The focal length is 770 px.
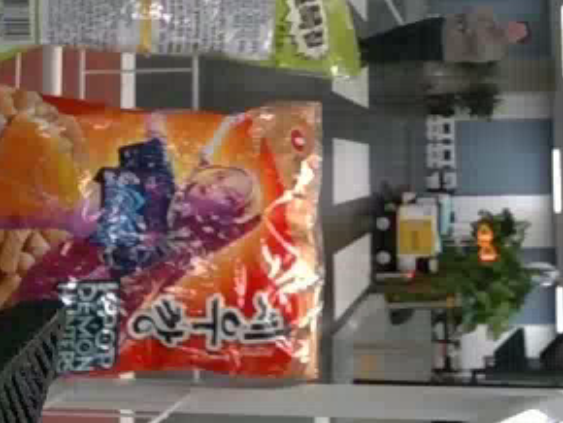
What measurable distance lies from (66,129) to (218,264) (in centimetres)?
10.8

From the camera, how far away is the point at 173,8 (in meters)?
0.427

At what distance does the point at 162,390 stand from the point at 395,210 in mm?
6458

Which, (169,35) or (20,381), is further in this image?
(169,35)

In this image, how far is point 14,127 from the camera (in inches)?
15.67

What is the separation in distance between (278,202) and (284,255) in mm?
31

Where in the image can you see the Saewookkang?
(131,227)

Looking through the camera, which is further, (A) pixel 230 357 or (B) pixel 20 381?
(A) pixel 230 357

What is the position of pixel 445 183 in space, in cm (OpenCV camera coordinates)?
(153.9, -26.7, 710.0)

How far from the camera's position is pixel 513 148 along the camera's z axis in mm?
6888

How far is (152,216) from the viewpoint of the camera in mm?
419

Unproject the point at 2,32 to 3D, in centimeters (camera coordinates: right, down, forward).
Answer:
(-14.6, -9.6, 41.1)

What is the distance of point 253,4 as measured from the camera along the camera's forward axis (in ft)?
1.457

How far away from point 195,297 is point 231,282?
22 mm

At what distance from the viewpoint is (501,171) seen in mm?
6940

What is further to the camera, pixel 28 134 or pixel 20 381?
pixel 28 134

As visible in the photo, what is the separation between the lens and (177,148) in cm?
42.3

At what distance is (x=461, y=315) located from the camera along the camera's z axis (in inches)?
266.36
